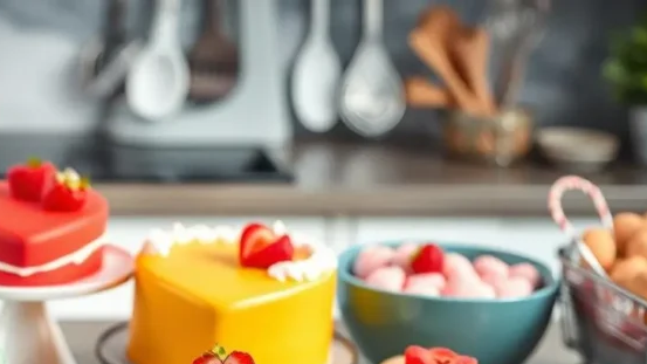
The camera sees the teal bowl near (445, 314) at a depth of 1.85 m.
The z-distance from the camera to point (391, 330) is 1.87 m.
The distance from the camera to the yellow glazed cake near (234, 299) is 1.78 m.
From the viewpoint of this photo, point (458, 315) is 1.85 m away.
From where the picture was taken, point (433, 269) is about 1.90 m away.
